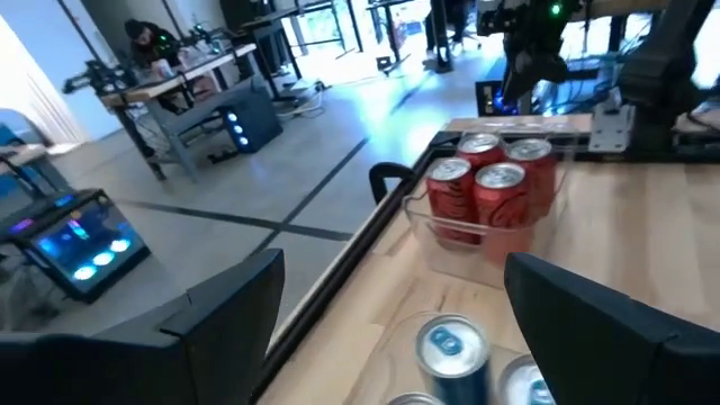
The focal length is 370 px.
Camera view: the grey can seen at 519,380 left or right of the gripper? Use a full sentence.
With respect to the fingers, the grey can seen at 519,380 is located on the right.

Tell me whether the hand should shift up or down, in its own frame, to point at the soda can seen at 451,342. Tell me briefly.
It's down in the gripper's frame.

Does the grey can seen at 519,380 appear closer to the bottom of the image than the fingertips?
Yes.

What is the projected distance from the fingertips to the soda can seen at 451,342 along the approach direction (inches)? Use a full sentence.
The forward offset of the soda can seen at 451,342 from the gripper's fingertips along the approach axis is 4.5 in.

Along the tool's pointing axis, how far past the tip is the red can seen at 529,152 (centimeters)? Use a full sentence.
Projected onto the approach axis, the distance from the fingertips to the red can seen at 529,152 comes to 35.4 cm.

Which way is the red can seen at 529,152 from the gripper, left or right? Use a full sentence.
Relative to the end effector, the red can seen at 529,152 falls on the right.

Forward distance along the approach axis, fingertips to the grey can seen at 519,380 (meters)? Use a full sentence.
Counting only the direction the gripper points, the grey can seen at 519,380 is ahead of the jaw tips by 0.082 m.

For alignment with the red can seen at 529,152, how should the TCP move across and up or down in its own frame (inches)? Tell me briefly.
Shift 7.7 in right and 1.4 in down.

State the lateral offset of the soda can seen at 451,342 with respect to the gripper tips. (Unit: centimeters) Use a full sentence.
Centering the tool tip on the soda can seen at 451,342 calls for a sideways translation of 5.3 cm right.

